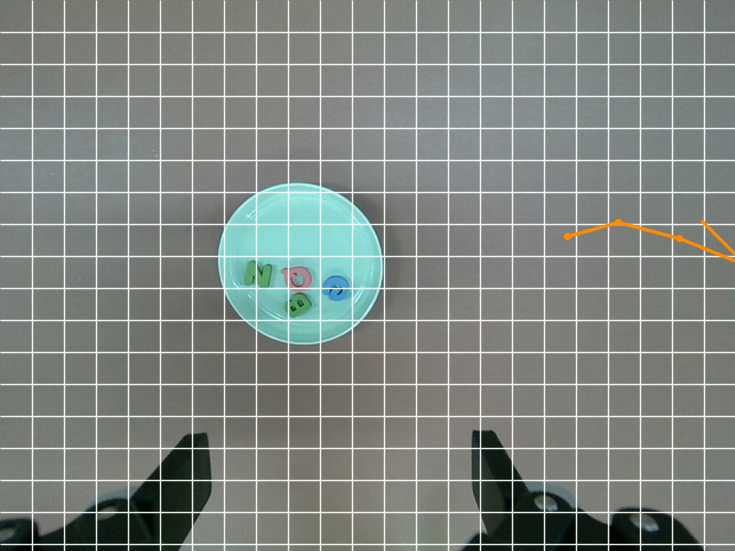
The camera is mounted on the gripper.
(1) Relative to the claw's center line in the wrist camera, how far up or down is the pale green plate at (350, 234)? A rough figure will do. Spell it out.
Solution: Up sixty-seven millimetres
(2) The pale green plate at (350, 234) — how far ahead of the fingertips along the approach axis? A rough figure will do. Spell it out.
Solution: Three hundred eighty-eight millimetres
